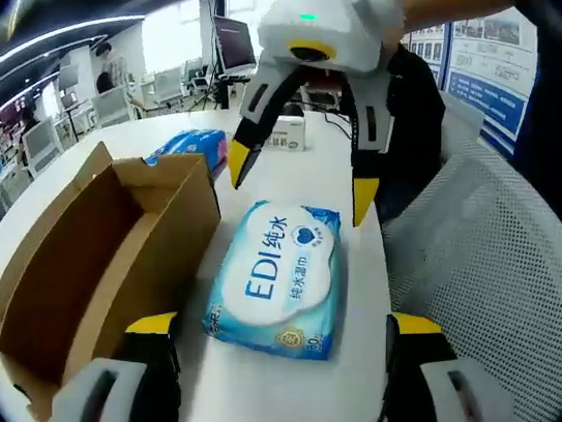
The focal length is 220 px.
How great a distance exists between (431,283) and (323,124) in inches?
18.54

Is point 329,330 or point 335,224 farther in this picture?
point 335,224

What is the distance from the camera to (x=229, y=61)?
2.099 ft

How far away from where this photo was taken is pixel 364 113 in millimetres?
141

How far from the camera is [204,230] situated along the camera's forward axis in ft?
0.742

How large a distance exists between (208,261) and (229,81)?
67.4 cm

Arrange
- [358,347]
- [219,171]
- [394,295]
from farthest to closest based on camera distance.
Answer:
1. [219,171]
2. [394,295]
3. [358,347]

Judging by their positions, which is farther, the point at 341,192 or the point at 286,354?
the point at 341,192

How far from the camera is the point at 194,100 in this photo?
369.5 cm

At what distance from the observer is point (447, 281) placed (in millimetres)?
150

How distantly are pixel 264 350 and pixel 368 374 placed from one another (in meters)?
0.095

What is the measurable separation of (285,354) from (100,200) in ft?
0.889

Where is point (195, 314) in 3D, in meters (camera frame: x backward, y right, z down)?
(-0.177, -0.080, 0.096)

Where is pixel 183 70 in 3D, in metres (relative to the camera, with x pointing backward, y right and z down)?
(-3.362, -1.902, -2.797)

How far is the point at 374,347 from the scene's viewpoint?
0.503 feet

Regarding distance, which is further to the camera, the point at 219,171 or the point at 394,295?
the point at 219,171

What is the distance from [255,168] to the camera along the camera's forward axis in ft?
1.197

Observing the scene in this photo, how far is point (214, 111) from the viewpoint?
2.148ft

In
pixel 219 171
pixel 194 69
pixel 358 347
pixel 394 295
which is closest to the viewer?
pixel 358 347

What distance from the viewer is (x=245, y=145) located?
0.179 meters

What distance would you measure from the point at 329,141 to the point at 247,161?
12.54 inches

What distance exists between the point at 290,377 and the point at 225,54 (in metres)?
0.854

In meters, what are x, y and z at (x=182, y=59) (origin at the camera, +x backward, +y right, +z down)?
(-3.477, -2.065, -3.252)
